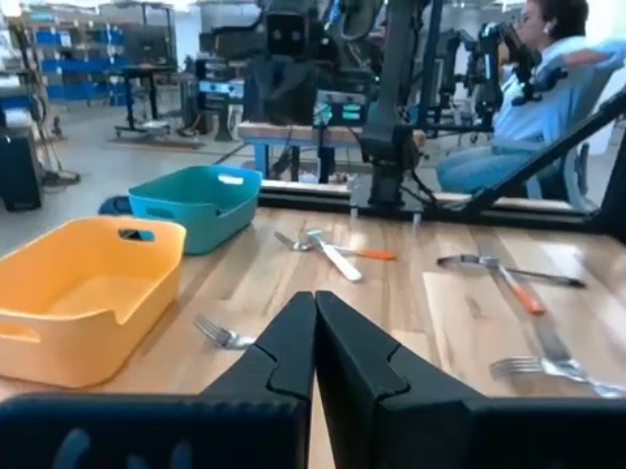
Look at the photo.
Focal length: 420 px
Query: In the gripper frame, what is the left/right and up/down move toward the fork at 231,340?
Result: 5.8 centimetres to the left and 17.9 centimetres down.
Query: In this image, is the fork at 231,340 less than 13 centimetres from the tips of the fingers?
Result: No.
